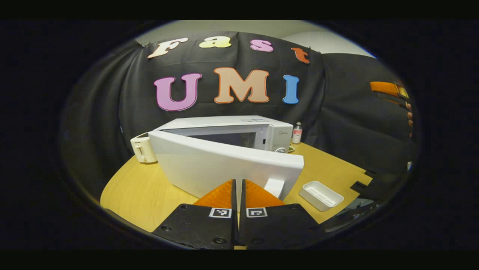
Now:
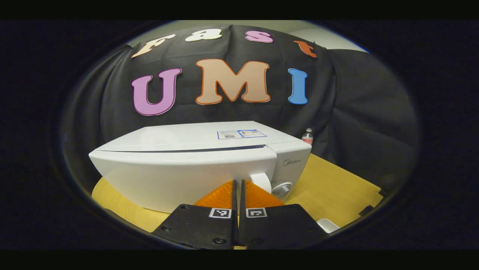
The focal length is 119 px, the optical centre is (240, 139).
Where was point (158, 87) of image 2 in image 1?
[181, 88]
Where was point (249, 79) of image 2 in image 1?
[254, 84]
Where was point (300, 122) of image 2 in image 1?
[292, 118]
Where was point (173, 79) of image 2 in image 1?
[194, 82]
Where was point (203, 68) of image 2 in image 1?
[219, 75]
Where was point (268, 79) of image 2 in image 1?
[267, 84]
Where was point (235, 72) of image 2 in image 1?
[243, 79]
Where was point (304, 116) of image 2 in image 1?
[296, 113]
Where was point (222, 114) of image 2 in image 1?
[233, 111]
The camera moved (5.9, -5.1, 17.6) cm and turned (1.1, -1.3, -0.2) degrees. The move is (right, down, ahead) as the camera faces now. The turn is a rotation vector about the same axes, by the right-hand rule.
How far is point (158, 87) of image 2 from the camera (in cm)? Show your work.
Match in image 1: (181, 88)
Lens distortion: too large to triangulate
Depth by eye ≈ 42.8 cm
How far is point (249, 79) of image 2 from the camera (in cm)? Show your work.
Match in image 1: (254, 84)
Lens distortion: too large to triangulate
Depth by eye ≈ 51.4 cm
